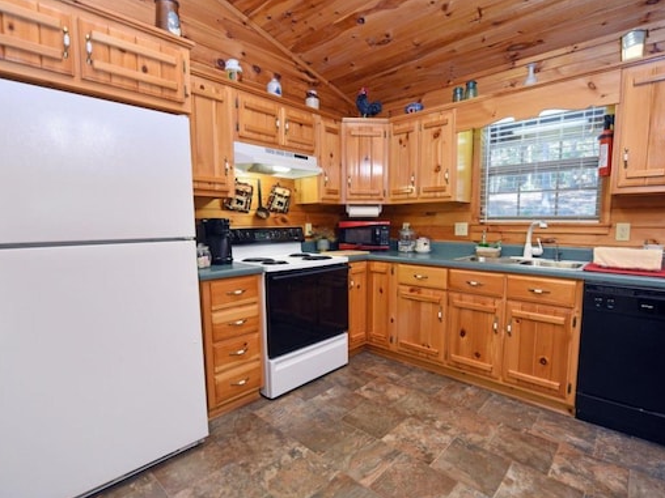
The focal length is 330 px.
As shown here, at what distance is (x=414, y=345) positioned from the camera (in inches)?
107

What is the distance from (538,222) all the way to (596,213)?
385 mm

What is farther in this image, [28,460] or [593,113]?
[593,113]

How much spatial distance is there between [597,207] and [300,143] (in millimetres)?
2345

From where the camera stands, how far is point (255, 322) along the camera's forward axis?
224 cm

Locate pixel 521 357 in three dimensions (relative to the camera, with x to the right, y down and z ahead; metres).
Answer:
(1.28, 0.73, 2.12)

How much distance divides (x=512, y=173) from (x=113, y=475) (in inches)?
129

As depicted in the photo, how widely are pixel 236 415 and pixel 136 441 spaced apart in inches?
24.7

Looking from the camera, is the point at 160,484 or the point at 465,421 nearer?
the point at 160,484

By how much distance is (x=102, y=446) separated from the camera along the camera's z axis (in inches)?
60.3

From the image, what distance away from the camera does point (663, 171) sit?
183cm

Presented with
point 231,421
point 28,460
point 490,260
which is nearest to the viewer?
point 28,460

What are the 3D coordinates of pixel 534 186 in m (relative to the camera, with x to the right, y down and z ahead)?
(1.68, -0.52, 2.64)

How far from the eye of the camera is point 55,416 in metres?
1.41

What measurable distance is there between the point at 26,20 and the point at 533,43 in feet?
9.75

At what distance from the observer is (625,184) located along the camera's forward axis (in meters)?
1.95

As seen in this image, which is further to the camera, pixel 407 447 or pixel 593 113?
pixel 593 113

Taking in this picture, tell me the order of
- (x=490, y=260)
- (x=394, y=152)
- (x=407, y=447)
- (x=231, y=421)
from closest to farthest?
(x=407, y=447) < (x=231, y=421) < (x=490, y=260) < (x=394, y=152)

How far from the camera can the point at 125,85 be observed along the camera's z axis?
1606mm

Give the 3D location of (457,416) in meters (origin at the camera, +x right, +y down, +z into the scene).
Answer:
(0.80, 1.06, 2.02)

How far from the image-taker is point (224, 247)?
2.41 m

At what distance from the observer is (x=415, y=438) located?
1834 mm

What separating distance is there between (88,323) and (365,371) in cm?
191
